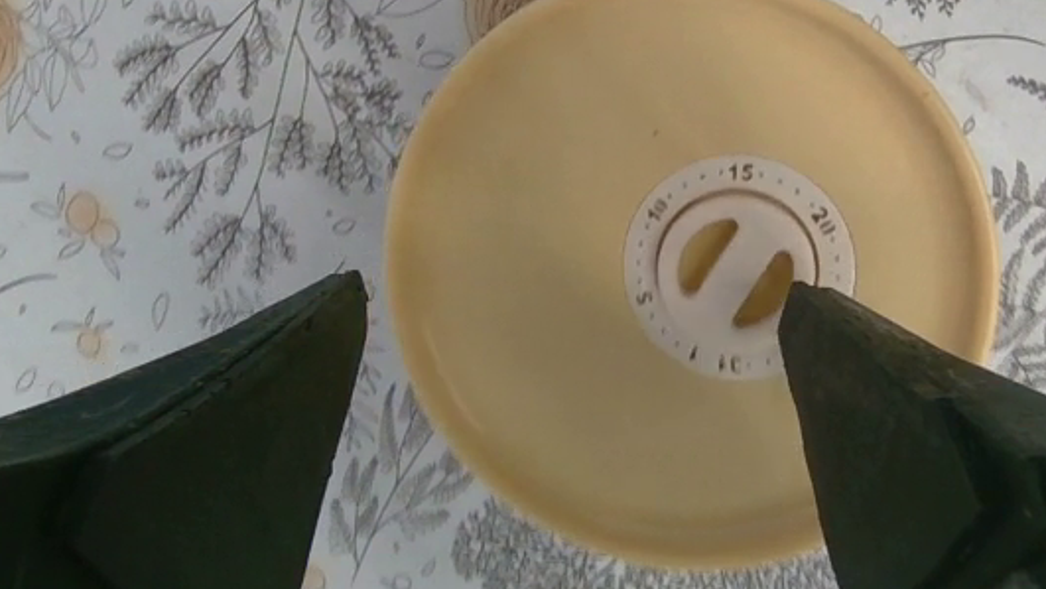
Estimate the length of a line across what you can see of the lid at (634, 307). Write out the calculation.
Physical size ~ 11.4 cm
Edges: (484, 478), (877, 34)
Size in the image = sqrt((877 - 484)**2 + (478 - 34)**2) = 593 px
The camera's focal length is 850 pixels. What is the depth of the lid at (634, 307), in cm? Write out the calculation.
Distance from the camera = focal length * physical size / size in the image = 850 * 11.4 / 593 = 16.3 cm
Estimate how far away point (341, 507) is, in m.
0.26
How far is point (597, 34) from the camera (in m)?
0.16
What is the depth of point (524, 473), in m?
0.17
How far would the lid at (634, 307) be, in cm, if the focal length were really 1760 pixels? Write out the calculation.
Distance from the camera = focal length * physical size / size in the image = 1760 * 11.4 / 593 = 33.8 cm
